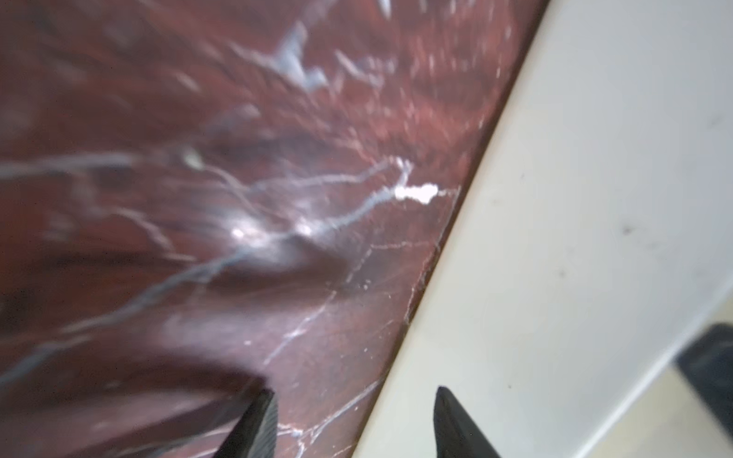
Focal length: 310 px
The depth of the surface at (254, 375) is 9 centimetres.
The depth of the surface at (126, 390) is 6 centimetres.
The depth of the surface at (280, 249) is 7 centimetres.
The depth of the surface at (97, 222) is 5 centimetres.
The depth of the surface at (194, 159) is 5 centimetres.
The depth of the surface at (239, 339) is 8 centimetres.
